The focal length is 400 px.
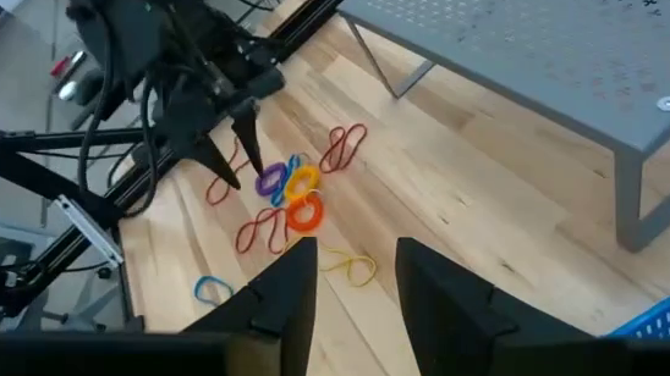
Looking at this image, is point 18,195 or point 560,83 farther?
point 18,195

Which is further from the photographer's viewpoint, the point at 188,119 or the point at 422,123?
the point at 422,123

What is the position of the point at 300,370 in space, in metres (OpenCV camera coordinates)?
(-0.007, 0.037, 0.080)

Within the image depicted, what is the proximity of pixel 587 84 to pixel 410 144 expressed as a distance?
0.814ft

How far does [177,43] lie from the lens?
1.164 feet

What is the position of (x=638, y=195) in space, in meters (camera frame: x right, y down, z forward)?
(0.187, 0.005, 0.250)

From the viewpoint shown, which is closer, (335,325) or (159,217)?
(335,325)

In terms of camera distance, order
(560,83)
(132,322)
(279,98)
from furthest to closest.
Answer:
(279,98), (132,322), (560,83)

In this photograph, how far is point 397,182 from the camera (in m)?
0.462

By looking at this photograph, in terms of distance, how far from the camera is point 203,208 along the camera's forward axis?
61.2cm

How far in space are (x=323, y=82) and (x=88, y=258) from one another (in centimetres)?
53.4

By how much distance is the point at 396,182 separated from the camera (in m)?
0.463

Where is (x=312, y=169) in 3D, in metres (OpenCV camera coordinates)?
(-0.031, -0.025, 0.533)

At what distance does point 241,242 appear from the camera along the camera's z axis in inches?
21.11

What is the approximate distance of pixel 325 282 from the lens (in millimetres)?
443

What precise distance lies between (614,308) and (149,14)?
1.398 feet

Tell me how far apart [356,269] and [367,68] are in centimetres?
30.5

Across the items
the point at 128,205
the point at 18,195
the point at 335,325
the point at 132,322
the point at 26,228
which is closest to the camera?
the point at 335,325

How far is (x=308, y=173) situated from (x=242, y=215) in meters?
0.115

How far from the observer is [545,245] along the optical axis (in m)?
0.353

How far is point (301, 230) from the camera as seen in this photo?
49.5 centimetres

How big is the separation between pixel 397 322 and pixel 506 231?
0.134 m

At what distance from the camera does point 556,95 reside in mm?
246
